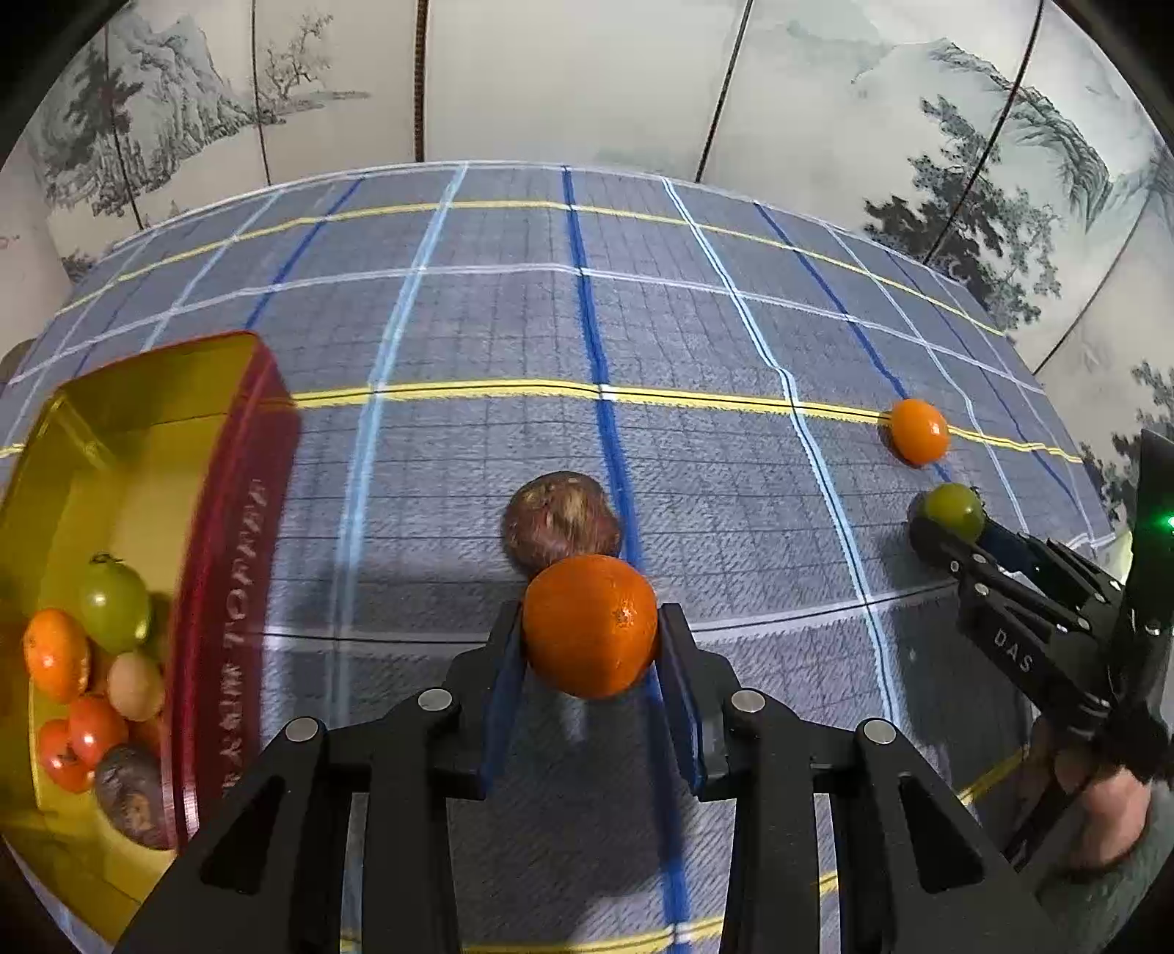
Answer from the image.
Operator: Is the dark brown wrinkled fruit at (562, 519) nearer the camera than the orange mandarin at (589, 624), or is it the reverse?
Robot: the orange mandarin
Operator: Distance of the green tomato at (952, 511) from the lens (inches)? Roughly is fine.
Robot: 7 in
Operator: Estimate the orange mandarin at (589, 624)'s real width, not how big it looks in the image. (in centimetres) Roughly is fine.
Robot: 3 cm
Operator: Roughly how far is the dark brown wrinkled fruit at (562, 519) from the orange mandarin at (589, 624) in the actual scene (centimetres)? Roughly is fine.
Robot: 5 cm
